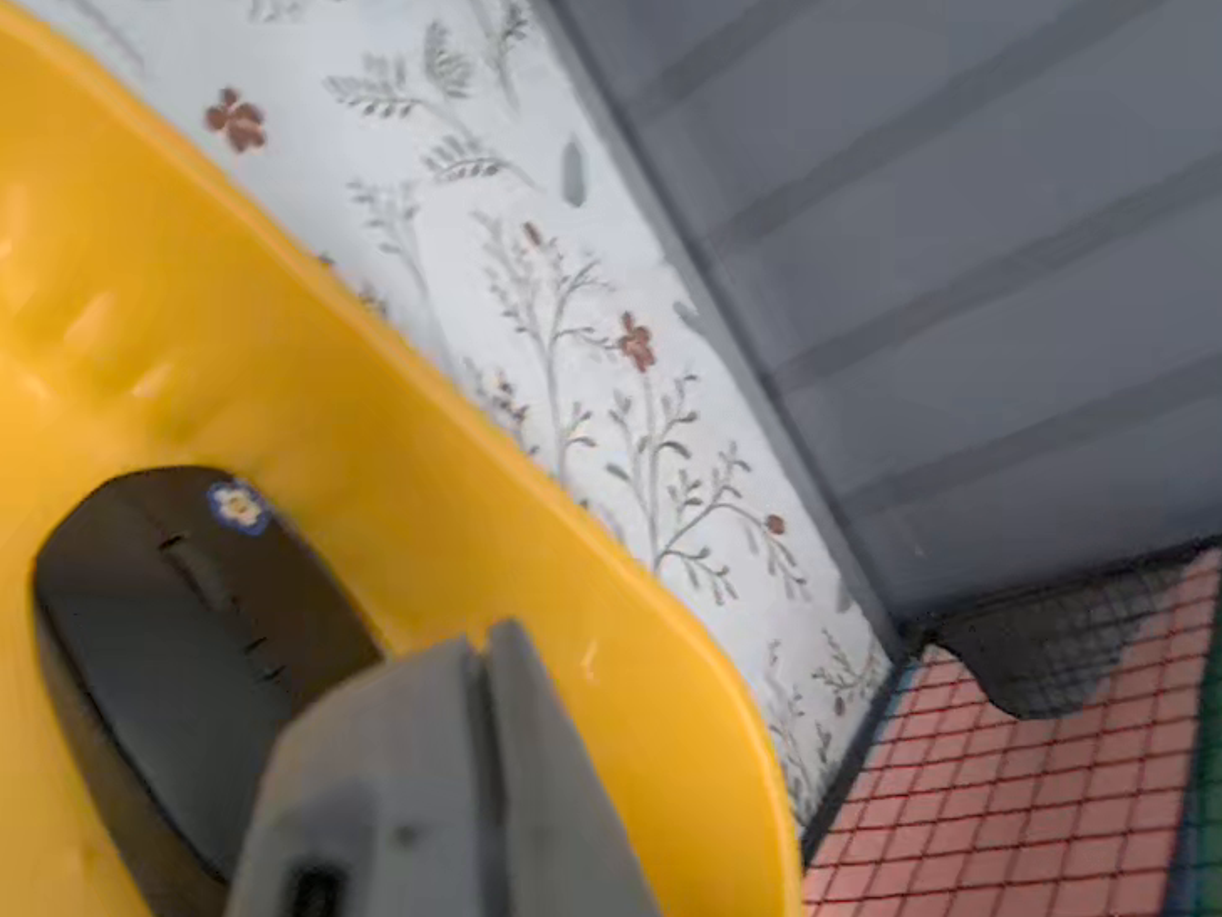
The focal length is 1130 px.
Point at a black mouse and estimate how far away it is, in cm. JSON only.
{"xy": [198, 627], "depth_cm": 19.2}
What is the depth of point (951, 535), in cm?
41.9
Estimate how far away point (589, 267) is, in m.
0.367
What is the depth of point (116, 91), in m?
0.165
